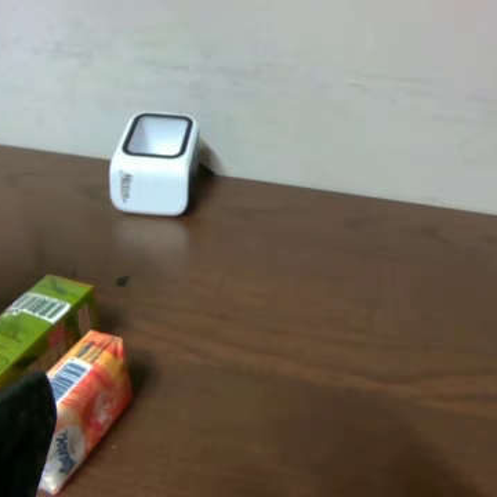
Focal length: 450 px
Q: What depth would a depth sensor at the camera report for the white scanner near column 153, row 166? I need it in centimeters.
A: 48.4 cm
Q: Is the white scanner near column 153, row 166 rightward of where the gripper currently is? Write 1 for yes and 0 for no.
A: 0
